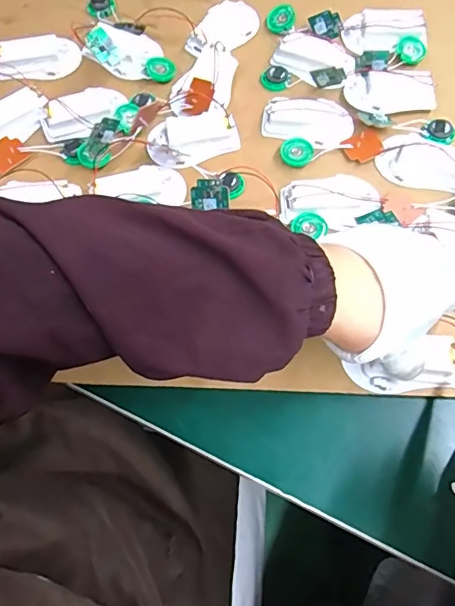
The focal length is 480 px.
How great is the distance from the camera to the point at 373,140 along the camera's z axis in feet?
1.370

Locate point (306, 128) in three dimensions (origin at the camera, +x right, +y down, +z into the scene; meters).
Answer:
(0.070, -0.155, 0.425)

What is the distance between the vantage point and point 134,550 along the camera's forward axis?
0.404 meters

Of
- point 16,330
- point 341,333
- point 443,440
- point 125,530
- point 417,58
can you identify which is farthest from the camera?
point 417,58

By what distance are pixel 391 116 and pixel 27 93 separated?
329 mm

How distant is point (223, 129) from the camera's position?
41.6 centimetres

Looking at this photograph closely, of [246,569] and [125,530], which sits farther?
[246,569]

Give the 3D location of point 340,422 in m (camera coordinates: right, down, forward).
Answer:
(0.077, 0.081, 0.326)

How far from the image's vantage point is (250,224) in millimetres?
226

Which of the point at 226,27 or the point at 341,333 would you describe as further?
the point at 226,27

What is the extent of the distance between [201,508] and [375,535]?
0.219 m

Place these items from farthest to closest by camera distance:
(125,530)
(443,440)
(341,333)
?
1. (125,530)
2. (443,440)
3. (341,333)

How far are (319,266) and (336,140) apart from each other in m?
0.233

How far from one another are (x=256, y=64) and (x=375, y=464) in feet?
1.243

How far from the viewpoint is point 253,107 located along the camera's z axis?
451 mm

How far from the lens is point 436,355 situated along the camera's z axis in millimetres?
321

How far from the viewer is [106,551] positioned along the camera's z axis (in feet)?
1.230

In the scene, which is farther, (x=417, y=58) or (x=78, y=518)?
(x=417, y=58)

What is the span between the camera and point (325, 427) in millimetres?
324

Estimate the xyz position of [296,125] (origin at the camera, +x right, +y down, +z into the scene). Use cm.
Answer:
(6.1, -15.8, 42.6)

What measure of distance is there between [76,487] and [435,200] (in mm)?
393

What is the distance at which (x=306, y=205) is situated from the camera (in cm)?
38.2

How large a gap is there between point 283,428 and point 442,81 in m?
0.354
